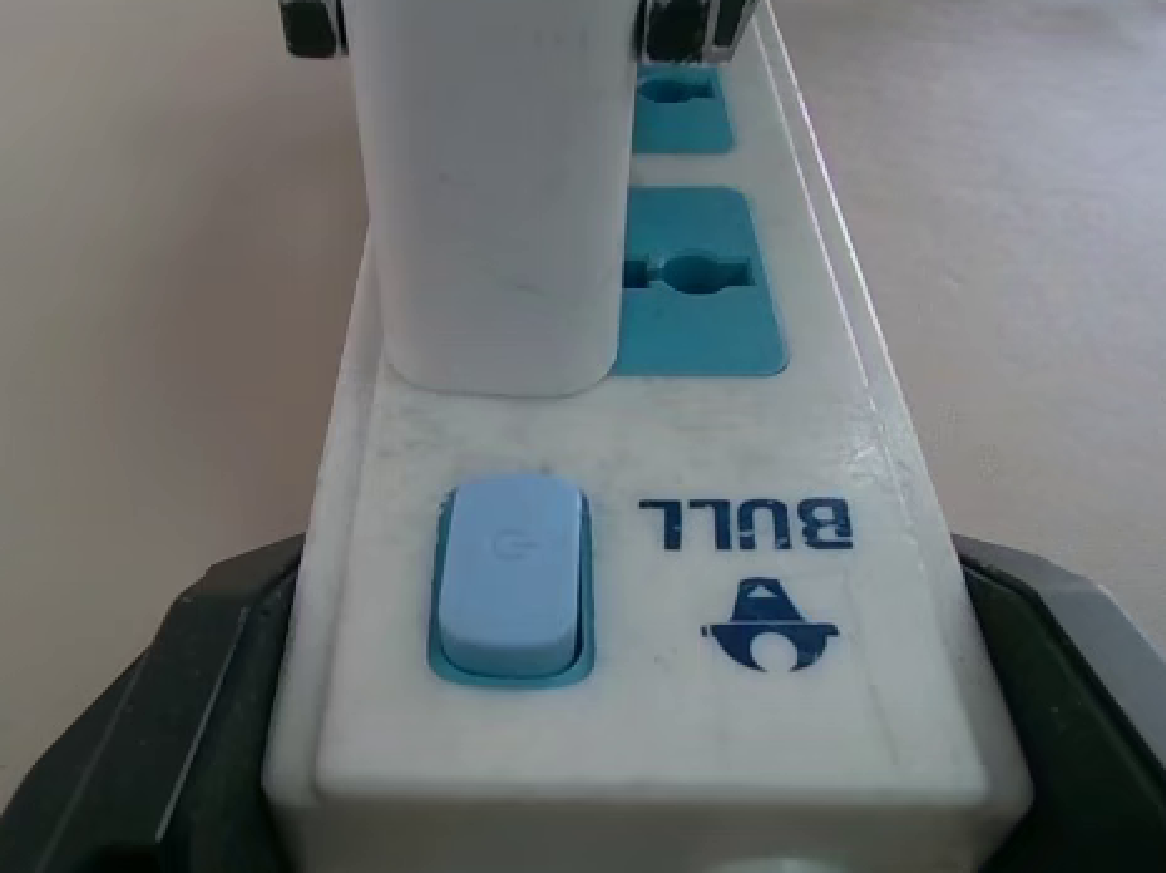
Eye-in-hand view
Input: With x increasing toward the image's left edge, which of the power strip or the pale blue switch has the smaller x?
Output: the power strip
Input: If you traced a finger across the picture starting from its right side, would it hit the power strip after the pale blue switch?
Output: no
Input: A scan reads the image's pixels row by row starting from the bottom. Which does it reach first, the power strip or the pale blue switch?
Output: the power strip
